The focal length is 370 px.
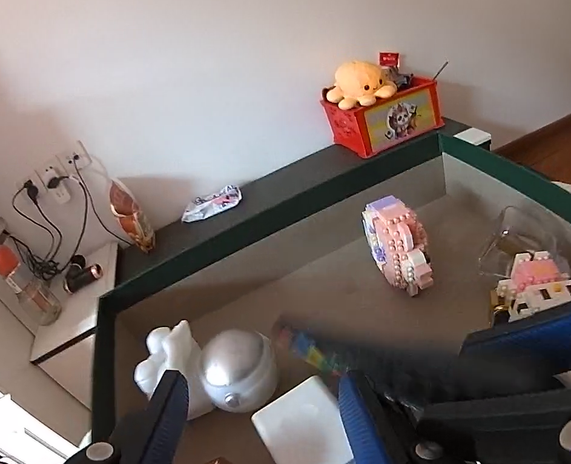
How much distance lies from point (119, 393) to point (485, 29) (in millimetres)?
1739

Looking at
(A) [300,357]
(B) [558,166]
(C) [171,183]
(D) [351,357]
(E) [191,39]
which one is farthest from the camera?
(B) [558,166]

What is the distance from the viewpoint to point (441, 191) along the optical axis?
288 millimetres

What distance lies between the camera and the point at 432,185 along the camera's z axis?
11.08 inches

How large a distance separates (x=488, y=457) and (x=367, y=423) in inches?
1.32

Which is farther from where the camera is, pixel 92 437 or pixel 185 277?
pixel 185 277

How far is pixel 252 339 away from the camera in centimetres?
18.3

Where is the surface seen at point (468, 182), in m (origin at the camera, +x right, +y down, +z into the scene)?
(0.138, -0.041, 0.258)

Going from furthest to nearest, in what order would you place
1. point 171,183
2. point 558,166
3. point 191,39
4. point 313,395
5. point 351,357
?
point 558,166, point 171,183, point 191,39, point 313,395, point 351,357

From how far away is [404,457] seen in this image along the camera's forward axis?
6.8 centimetres

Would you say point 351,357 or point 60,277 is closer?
point 351,357

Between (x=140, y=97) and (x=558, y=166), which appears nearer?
(x=140, y=97)

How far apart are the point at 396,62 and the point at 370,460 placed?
1333 mm

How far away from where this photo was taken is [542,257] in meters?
0.157

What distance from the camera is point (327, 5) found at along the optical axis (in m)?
1.054

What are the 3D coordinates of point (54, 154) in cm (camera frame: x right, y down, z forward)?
(-69.2, -26.0, 96.5)

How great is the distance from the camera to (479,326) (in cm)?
18.3

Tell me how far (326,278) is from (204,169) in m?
0.979

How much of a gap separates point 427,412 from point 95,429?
0.150 metres

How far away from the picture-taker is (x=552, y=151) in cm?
151.9

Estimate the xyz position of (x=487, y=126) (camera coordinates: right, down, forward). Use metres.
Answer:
(0.916, -0.506, 1.481)

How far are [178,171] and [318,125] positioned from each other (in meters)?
0.486

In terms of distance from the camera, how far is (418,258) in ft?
0.642
